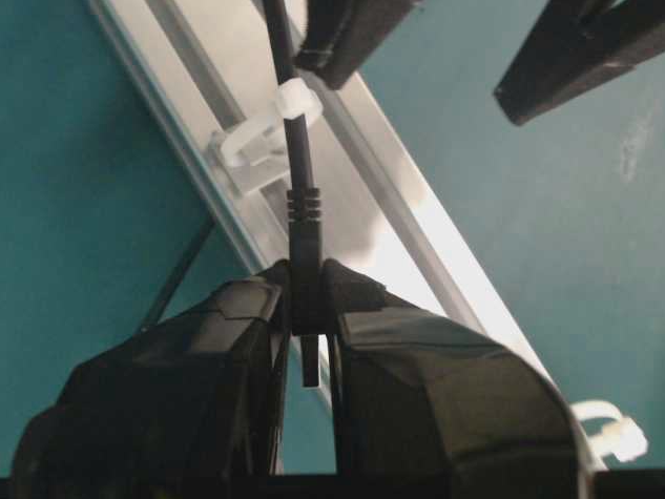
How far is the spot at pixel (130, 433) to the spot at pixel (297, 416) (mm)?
Approximately 149 mm.
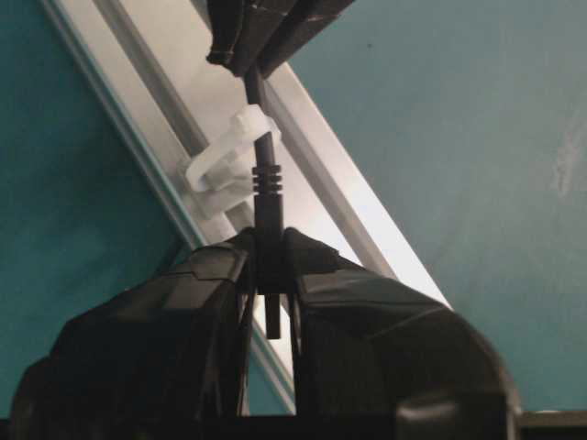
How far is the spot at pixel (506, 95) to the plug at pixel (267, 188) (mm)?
Approximately 141 mm.
